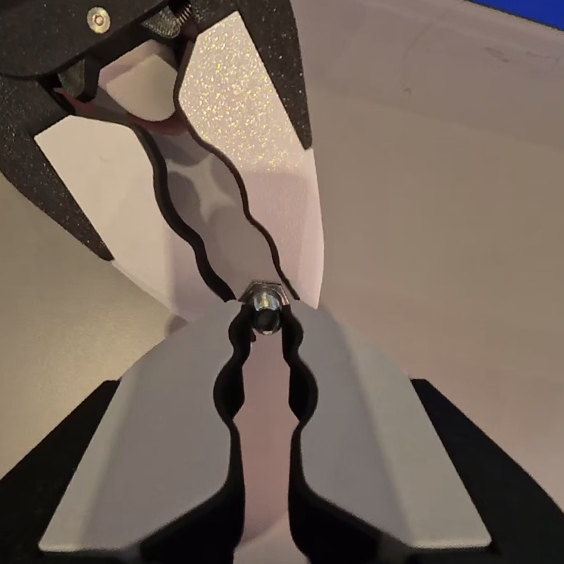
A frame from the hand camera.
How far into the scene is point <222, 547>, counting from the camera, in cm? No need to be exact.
I'd estimate 7 cm.

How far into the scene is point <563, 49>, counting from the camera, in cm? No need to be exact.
I'd estimate 34 cm.

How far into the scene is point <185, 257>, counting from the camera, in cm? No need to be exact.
I'd estimate 14 cm.

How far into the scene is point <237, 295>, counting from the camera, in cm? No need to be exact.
I'd estimate 27 cm.

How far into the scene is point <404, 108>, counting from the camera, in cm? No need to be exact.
I'd estimate 31 cm.

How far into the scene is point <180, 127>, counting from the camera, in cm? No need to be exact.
I'd estimate 19 cm.

